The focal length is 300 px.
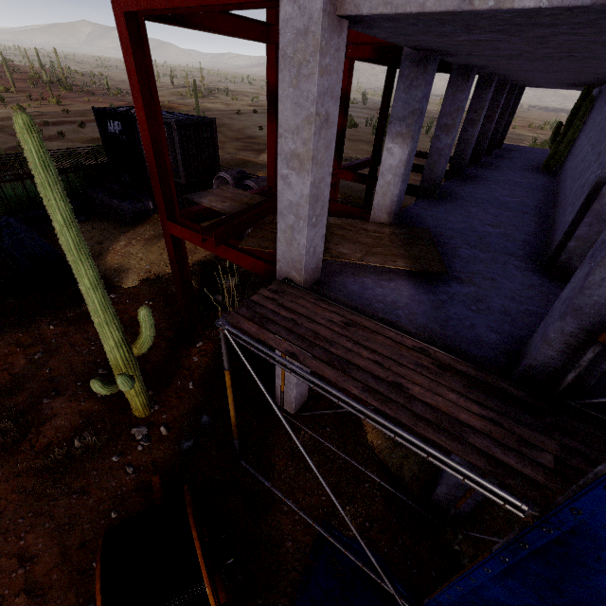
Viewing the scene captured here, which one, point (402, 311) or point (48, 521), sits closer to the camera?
point (402, 311)

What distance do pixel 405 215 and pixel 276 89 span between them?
17.1 ft

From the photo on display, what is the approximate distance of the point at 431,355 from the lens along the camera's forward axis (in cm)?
399

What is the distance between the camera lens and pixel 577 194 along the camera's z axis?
22.6ft

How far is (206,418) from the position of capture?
7355 mm

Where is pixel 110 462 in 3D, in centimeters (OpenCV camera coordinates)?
(-416, 344, 654)

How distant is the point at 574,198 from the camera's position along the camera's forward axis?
23.1 ft

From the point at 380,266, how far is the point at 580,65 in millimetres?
6209

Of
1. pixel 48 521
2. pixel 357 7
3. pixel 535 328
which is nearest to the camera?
pixel 357 7

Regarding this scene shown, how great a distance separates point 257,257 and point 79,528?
6.07 metres

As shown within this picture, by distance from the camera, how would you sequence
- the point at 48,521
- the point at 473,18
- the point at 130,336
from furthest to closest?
the point at 130,336
the point at 48,521
the point at 473,18

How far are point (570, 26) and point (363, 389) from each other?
14.7ft

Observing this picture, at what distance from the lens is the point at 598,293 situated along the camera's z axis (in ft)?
9.86

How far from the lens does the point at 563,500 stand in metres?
2.37

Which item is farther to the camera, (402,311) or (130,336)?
(130,336)

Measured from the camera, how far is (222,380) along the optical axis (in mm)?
8406

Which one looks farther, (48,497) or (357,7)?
(48,497)

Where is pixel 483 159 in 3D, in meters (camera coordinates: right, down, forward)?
(10.60, -8.43, 17.81)

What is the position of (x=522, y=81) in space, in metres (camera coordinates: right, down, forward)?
(10.94, -11.04, 15.12)

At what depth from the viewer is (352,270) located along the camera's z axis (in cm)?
623

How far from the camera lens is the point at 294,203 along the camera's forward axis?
470 cm

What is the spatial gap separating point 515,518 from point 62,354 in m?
11.7

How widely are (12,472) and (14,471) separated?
3 centimetres
